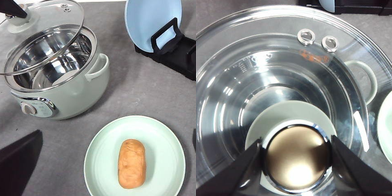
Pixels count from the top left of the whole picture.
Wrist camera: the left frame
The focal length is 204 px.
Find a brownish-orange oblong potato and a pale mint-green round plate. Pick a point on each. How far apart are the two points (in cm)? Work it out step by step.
Brownish-orange oblong potato: pixel (131, 163), depth ≈ 37.2 cm
Pale mint-green round plate: pixel (105, 160), depth ≈ 43.4 cm
Offset in the image plane ≈ 5.5 cm
Depth offset = 43.4 − 37.2 = 6.2 cm
Total distance = √(offset in the image plane² + depth offset²) = √(5.5² + 6.2²) = 8.3 cm
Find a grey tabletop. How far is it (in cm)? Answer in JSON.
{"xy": [150, 92], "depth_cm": 53.0}
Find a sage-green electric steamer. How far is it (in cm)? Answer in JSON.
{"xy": [66, 96], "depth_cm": 45.3}
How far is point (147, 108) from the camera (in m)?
0.502
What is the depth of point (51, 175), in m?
0.449
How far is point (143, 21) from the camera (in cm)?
57.2
